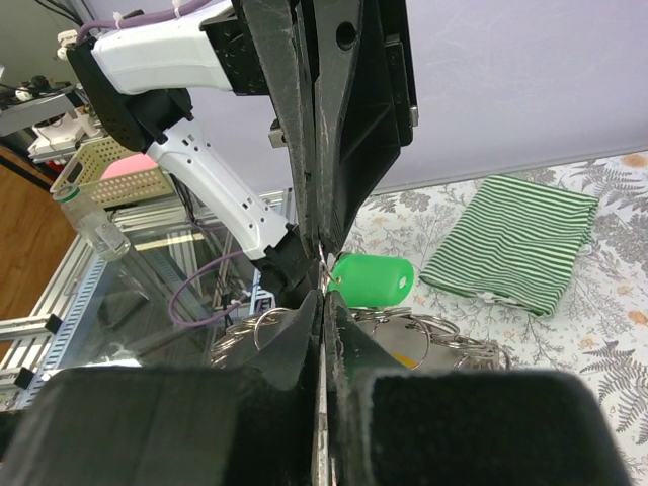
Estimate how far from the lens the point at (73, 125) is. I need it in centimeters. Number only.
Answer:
123.3
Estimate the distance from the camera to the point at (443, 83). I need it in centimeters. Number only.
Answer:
70.3
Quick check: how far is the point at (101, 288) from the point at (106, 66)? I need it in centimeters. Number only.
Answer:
52.6
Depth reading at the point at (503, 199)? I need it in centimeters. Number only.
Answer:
69.8
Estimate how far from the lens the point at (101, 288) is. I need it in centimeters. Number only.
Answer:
78.1
